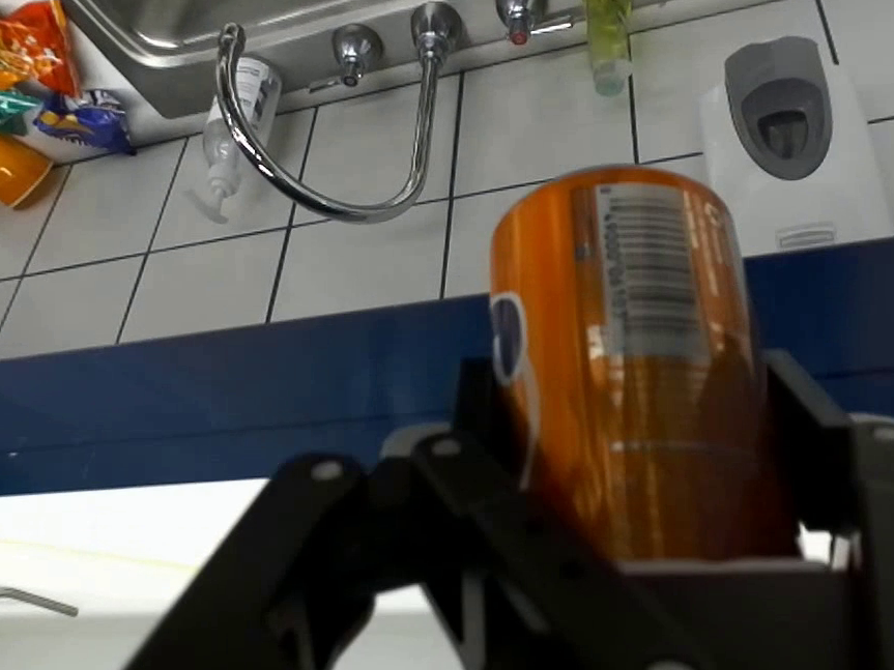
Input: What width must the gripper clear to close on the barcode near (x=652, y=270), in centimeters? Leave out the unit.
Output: 2
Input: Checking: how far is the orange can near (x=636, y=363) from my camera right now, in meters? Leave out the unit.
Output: 0.14
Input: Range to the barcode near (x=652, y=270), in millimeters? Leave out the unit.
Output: 144
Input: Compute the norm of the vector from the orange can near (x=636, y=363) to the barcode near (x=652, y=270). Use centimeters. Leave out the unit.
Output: 2
